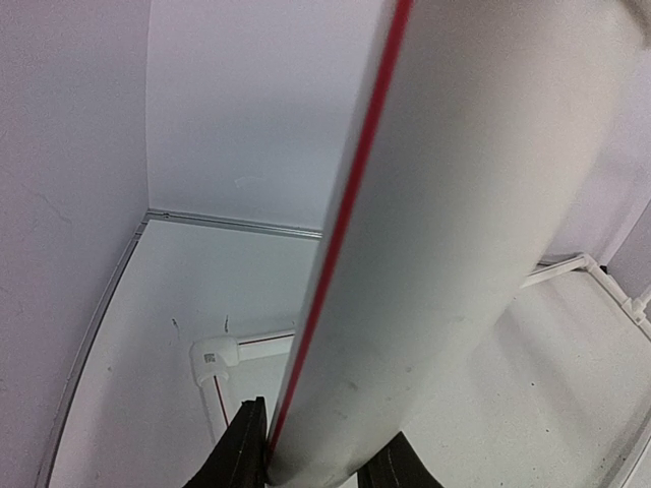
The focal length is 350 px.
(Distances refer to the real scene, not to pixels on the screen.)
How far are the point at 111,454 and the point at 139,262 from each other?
266 millimetres

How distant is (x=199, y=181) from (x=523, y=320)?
586 millimetres

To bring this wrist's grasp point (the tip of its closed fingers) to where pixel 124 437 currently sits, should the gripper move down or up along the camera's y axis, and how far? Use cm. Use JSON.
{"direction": "down", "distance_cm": 13.9}

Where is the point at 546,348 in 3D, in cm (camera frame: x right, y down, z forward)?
(37.4, 18.0, 45.8)

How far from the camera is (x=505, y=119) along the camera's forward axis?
1.36 inches

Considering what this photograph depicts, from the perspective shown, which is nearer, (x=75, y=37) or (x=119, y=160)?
(x=75, y=37)

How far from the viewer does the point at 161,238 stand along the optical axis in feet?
1.594

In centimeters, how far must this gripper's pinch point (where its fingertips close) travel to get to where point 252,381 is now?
27.8

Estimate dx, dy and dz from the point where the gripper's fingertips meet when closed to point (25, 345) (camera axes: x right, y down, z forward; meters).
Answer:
(-0.251, 0.041, 0.121)

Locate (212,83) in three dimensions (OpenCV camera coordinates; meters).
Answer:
(-0.148, -0.217, 0.442)

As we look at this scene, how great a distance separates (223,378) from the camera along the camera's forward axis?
0.337 metres

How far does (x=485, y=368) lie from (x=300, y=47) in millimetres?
504

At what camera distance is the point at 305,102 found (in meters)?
0.472

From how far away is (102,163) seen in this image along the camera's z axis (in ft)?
1.135

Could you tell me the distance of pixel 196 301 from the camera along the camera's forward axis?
412mm

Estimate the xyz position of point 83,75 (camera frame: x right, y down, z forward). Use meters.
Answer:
(-0.230, -0.160, 0.263)

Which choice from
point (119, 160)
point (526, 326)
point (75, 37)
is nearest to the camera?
point (75, 37)

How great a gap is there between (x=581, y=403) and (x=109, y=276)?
706mm

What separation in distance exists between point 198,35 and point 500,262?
0.487 m

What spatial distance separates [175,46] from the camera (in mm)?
402

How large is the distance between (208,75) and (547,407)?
2.190ft

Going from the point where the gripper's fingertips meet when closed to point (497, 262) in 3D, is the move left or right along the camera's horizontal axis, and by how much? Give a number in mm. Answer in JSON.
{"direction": "right", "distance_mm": 24}

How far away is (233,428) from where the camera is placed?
7.5 cm

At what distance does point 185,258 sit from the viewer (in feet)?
1.524

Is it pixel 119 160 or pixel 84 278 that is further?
pixel 119 160

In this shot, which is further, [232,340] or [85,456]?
[232,340]

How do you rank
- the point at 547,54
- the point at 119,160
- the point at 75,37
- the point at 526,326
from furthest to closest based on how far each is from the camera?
the point at 526,326 → the point at 119,160 → the point at 75,37 → the point at 547,54
